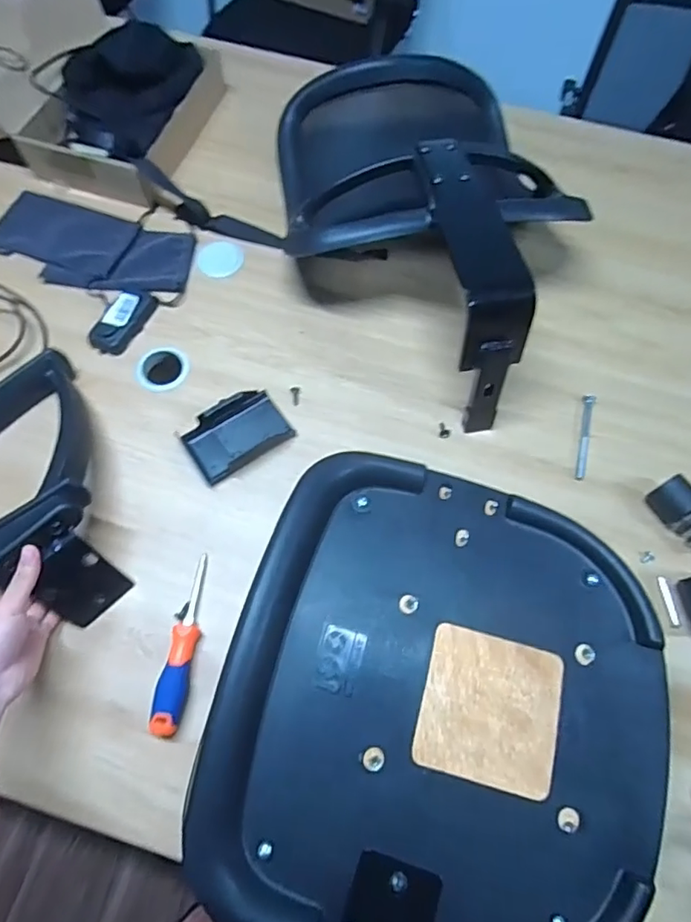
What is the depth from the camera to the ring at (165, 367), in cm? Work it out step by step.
Opposite edges: (137, 370), (189, 370)
Actual size across the line of sight ≈ 7.0 cm
Apparent size = 189 - 137 = 52 px
Focal length ≈ 530 px
Distance from the camera = focal length × actual size / apparent size = 530 × 7.0 / 52 = 71.3 cm
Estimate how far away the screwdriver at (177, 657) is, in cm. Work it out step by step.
Opposite edges: (205, 554), (160, 739)
Actual size across the line of sight ≈ 20.2 cm
Apparent size = √((205 - 160)² + (739 - 554)²) = 190 px
Distance from the camera = focal length × actual size / apparent size = 530 × 20.2 / 190 = 56.3 cm
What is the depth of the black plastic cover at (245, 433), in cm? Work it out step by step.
Opposite edges: (192, 459), (276, 406)
Actual size across the line of sight ≈ 12.6 cm
Apparent size = √((276 - 192)² + (459 - 406)²) = 99 px
Distance from the camera = focal length × actual size / apparent size = 530 × 12.6 / 99 = 67.5 cm
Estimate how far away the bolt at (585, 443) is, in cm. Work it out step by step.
Opposite edges: (589, 394), (577, 480)
Actual size across the line of sight ≈ 11.2 cm
Apparent size = √((589 - 577)² + (480 - 394)²) = 87 px
Distance from the camera = focal length × actual size / apparent size = 530 × 11.2 / 87 = 68.2 cm
